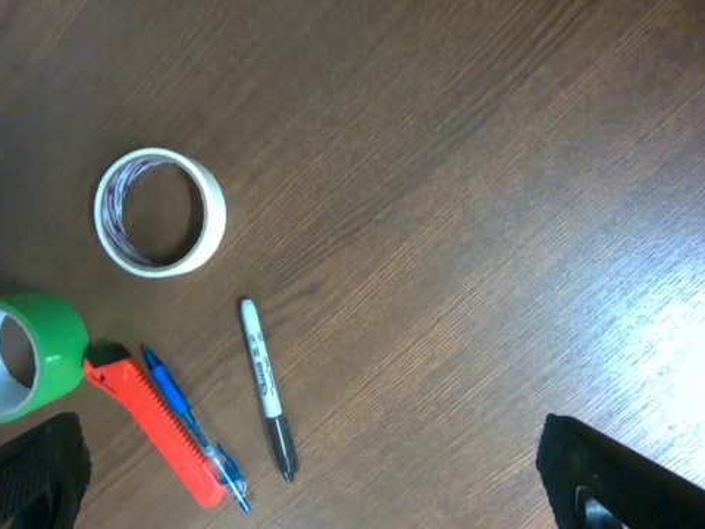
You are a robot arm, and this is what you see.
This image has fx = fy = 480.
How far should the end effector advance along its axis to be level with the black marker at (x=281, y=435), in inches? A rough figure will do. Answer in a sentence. For the fingertips to be even with the black marker at (x=281, y=435), the arm must advance 7 in.
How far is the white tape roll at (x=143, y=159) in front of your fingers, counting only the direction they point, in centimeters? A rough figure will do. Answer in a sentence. The gripper's remaining advance to be level with the white tape roll at (x=143, y=159) is 27 cm.
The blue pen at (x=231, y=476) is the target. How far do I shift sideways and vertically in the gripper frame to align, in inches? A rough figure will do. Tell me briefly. Move 3 in to the left and 9 in down.
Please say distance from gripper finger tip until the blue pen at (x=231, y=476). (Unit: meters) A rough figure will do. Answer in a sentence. The blue pen at (x=231, y=476) sits 0.30 m from the gripper's fingertips.
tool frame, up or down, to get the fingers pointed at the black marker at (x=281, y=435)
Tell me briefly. Go down.
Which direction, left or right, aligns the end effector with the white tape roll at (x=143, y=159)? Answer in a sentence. Measured against the claw, the white tape roll at (x=143, y=159) lies left.
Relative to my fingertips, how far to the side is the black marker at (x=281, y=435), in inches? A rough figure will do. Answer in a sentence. The lateral shift required before the jaws line up with the black marker at (x=281, y=435) is 1 in to the left.
